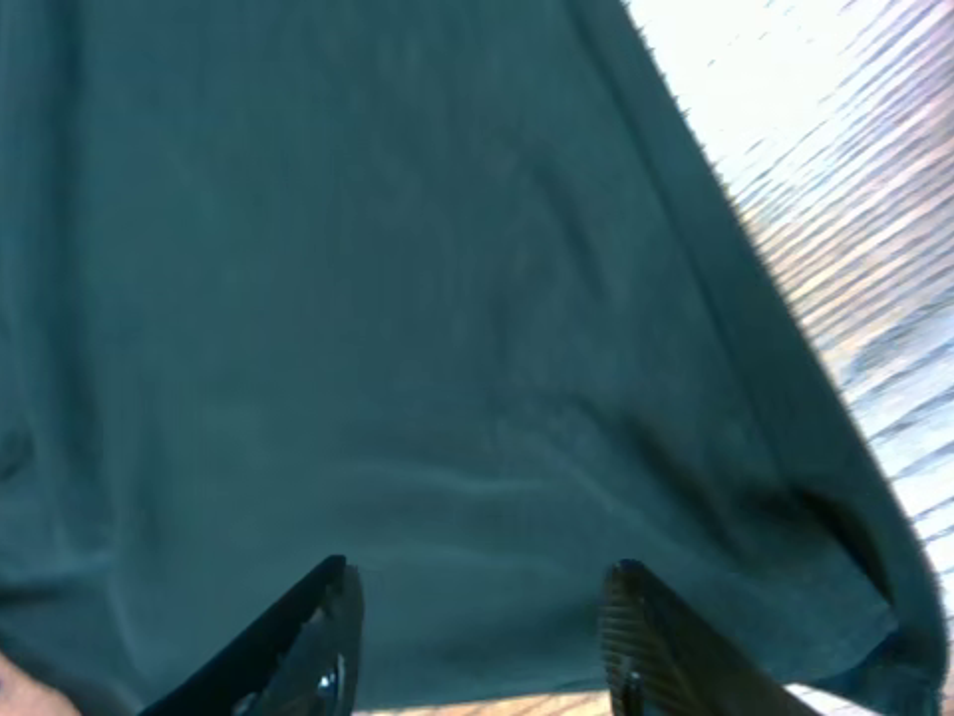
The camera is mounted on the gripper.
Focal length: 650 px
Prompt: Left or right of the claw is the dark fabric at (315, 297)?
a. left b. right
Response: a

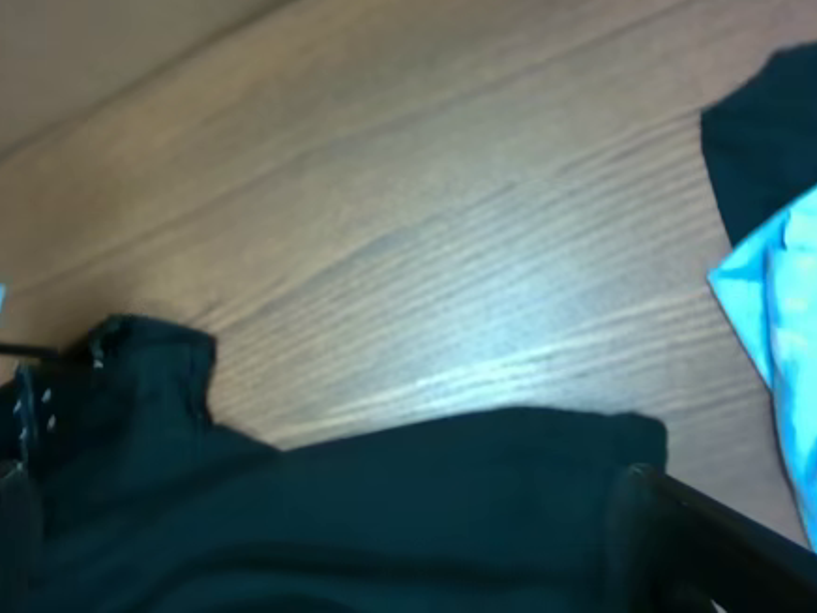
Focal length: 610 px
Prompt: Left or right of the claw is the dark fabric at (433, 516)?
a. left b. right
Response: b

